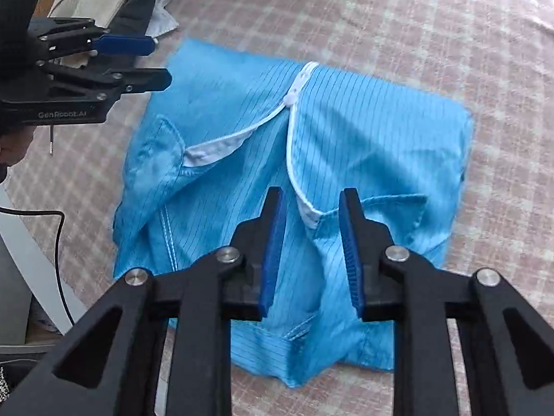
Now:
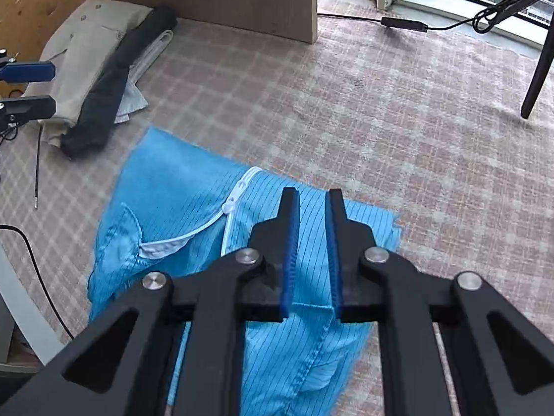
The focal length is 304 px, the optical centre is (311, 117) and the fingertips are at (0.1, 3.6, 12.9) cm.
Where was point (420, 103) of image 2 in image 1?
[466, 12]
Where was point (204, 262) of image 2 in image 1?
[264, 165]
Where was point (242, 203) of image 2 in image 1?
[306, 94]
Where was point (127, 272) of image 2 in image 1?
[167, 189]
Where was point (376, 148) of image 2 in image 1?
[431, 50]
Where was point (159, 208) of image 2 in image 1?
[204, 113]
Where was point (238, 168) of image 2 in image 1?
[293, 65]
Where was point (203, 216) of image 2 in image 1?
[262, 112]
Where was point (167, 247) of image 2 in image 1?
[220, 147]
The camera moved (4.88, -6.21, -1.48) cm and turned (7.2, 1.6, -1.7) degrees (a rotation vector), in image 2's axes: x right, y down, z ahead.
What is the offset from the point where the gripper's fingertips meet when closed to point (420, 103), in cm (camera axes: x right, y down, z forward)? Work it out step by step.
In image 1: (466, 12)
Lens distortion: too large to triangulate
Depth ≈ 34.6 cm
Right of the camera ≈ 13.0 cm
Down from the camera ≈ -1.7 cm
From the fingertips = (right, down, depth) − fingertips = (13.0, -1.7, 34.6) − (0.1, 3.6, 12.9) = (12.9, -5.3, 21.7) cm
Would the fingertips close on that exact spot? no
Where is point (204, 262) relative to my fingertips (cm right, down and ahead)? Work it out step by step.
In image 1: (264, 165)
Lens distortion: too large to triangulate
Depth ≈ 22.0 cm
Right of the camera ≈ -8.8 cm
Down from the camera ≈ 12.0 cm
From the fingertips = (right, down, depth) − fingertips = (-8.8, 12.0, 22.0) − (0.1, 3.6, 12.9) = (-8.9, 8.4, 9.1) cm
Would the fingertips close on that exact spot? no
